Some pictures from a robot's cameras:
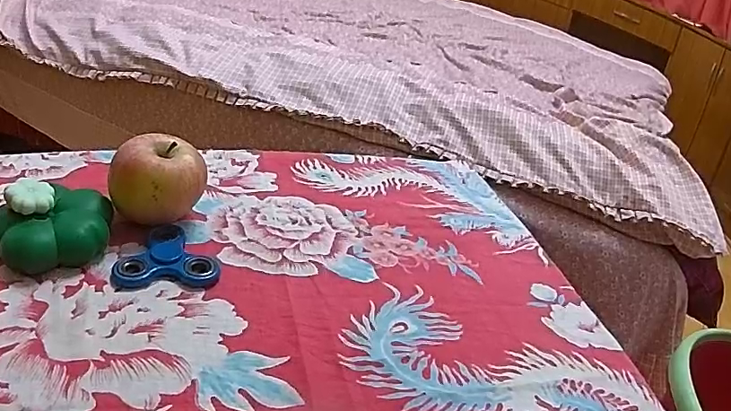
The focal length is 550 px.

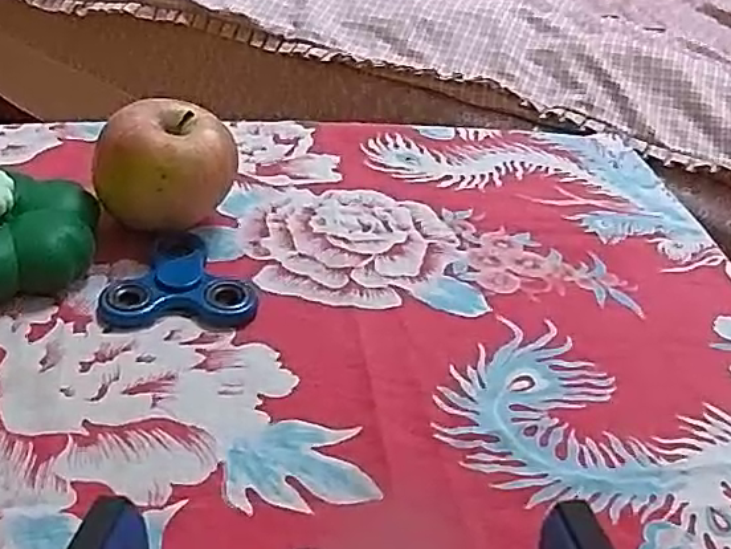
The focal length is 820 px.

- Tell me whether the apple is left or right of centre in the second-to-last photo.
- Left.
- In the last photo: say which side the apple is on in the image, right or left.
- Left.
